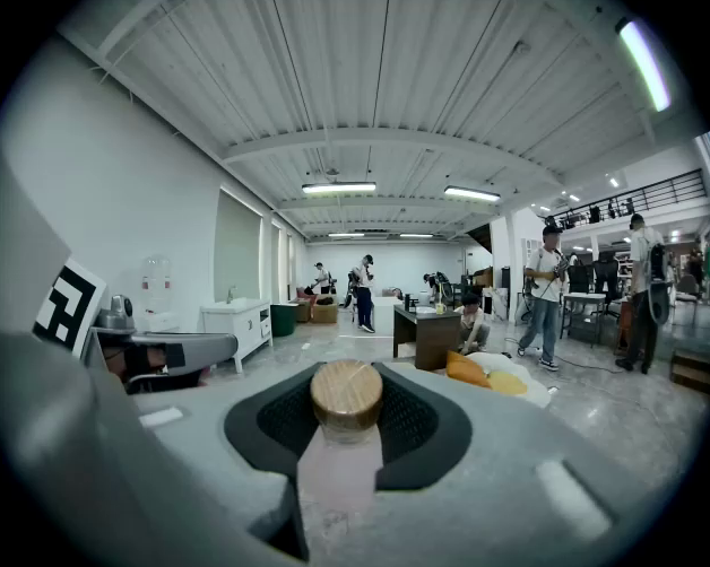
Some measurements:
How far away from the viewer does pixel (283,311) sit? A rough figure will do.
Somewhere near 296cm.
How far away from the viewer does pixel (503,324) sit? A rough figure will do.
Somewhere near 315cm.
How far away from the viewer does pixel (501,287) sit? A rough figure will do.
Somewhere near 395cm.
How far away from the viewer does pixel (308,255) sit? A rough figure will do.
Somewhere near 526cm.
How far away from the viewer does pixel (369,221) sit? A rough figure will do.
Somewhere near 493cm.
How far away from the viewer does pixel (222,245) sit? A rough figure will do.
Somewhere near 220cm.
